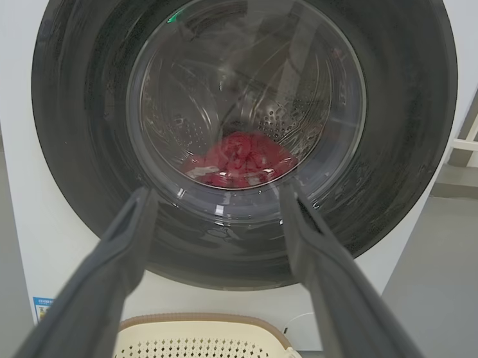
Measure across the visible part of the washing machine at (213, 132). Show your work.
Actual size ~ 51.6 cm
Endpoints: (2, 132), (453, 132)
Size in pixels = 453 - 2 = 451 px
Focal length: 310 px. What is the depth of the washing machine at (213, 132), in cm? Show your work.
Distance from the camera = focal length * actual size / size in pixels = 310 * 51.6 / 451 = 35.5 cm
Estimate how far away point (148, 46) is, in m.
0.35
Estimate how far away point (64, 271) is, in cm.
44.2
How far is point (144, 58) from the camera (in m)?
0.35
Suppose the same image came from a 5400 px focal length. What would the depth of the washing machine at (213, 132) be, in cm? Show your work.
Distance from the camera = focal length * actual size / size in pixels = 5400 * 51.6 / 451 = 617.8 cm
